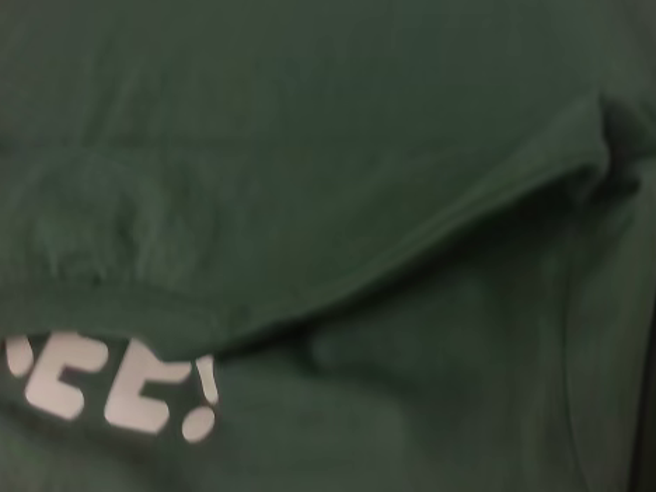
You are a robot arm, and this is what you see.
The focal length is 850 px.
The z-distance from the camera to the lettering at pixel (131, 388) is 0.327 m.
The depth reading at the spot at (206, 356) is 0.320 m.
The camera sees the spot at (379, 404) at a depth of 0.282 m.
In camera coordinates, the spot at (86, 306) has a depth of 0.357 m.
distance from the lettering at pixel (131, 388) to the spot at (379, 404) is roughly 0.103 m
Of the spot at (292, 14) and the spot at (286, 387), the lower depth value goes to the spot at (286, 387).
